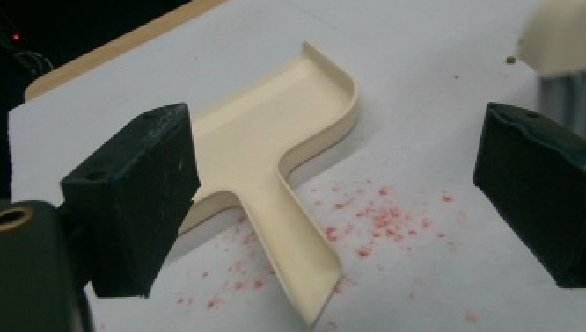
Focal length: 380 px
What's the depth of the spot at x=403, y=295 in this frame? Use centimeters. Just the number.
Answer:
16.5
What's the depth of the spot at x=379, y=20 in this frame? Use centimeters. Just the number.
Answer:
31.2
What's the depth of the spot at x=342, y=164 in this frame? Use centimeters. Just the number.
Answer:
22.2
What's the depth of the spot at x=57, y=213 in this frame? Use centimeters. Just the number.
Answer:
7.3
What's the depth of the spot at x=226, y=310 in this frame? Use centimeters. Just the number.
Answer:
18.5
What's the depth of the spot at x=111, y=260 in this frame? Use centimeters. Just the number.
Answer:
7.6
